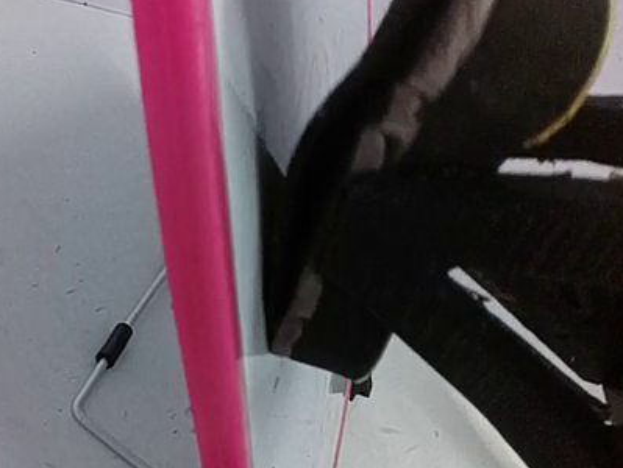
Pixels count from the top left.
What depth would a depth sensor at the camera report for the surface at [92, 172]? 35.1 centimeters.
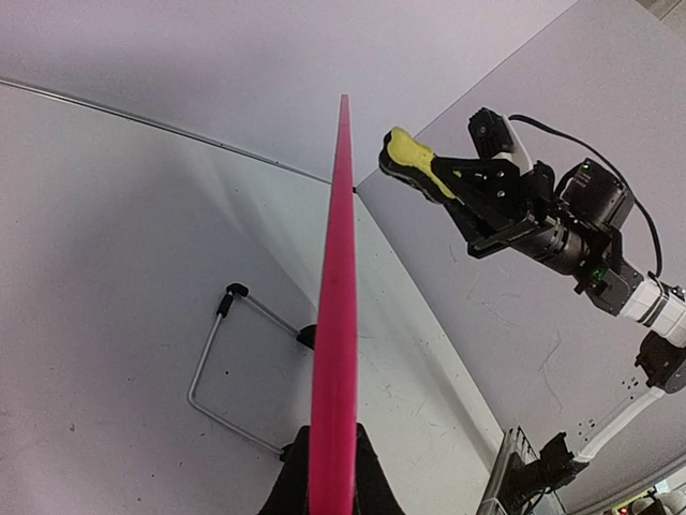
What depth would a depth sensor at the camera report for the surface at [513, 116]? 77.1 centimeters.
